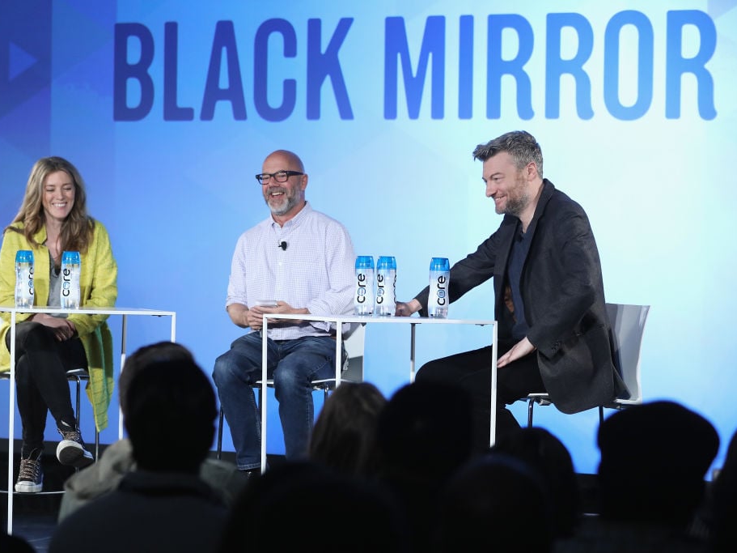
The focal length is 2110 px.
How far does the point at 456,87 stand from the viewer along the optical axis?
11231 mm

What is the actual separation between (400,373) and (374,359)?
166mm

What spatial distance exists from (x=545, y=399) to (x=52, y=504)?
234 centimetres

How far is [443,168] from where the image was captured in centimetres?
1128

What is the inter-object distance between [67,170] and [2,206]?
3354mm

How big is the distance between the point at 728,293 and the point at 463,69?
1862 mm

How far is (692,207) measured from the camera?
10.6 meters

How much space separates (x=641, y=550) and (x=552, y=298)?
5020 millimetres

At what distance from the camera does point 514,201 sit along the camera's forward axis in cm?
840

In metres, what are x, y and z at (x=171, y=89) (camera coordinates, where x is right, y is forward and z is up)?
(-1.13, 12.09, 1.07)

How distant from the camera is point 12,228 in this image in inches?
367

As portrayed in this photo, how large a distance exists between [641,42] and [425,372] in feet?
9.66

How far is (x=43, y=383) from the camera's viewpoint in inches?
340

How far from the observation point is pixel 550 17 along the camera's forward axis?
10.9 meters

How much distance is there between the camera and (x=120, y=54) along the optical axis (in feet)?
40.0

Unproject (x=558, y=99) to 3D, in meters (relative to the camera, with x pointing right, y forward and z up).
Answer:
(0.98, 10.93, 0.91)

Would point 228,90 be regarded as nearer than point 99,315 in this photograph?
No

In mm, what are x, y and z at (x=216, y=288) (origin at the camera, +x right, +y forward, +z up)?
(-864, 12001, -69)

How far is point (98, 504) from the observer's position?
3370 millimetres

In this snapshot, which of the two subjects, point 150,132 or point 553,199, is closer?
point 553,199

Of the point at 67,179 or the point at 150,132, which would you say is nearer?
the point at 67,179
